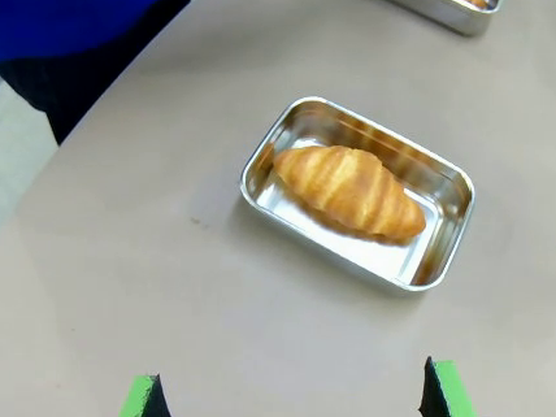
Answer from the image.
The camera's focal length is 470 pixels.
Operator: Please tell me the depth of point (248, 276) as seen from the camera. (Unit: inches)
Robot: Depth: 16.0 inches.
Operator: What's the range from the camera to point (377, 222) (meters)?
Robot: 0.405 meters.
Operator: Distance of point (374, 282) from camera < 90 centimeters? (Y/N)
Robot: Y.
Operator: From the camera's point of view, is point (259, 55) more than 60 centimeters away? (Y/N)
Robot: N.
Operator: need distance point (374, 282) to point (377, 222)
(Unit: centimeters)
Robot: It's about 5.3 centimeters.
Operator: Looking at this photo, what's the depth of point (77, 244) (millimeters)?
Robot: About 408 millimeters.
